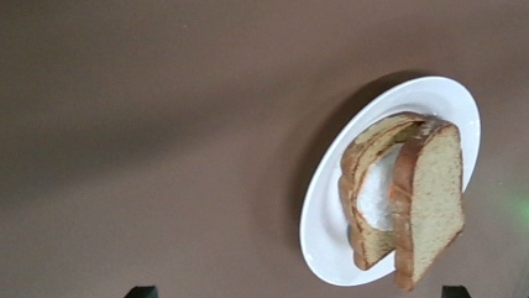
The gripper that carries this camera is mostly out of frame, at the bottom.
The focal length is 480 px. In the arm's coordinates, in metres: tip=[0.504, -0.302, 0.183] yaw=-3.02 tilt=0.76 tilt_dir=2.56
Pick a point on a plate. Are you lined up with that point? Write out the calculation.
Plate: pixel (328, 235)
Spot straight below the gripper: (135, 92)
Offset right in the image ≈ 0.129 m
Offset up in the image ≈ -0.188 m
Image right, in the arm's axes = (cos(yaw), sin(yaw)) = (cos(-3.02), sin(-3.02)) = (-0.993, -0.121)
Image up, in the arm's axes = (-sin(yaw), cos(yaw)) = (0.121, -0.993)
Move = offset right * image right + offset up * image up = 0.129 * (-0.993, -0.121) + (-0.188) * (0.121, -0.993) = (-0.151, 0.171) m
Target = tip + move = (0.504, -0.302) + (-0.151, 0.171) = (0.353, -0.131) m
Distance to move = sqrt((-0.151)^2 + 0.171^2) = 0.228 m
Lined up (within 0.02 m)? 0.228 >= 0.02, so no
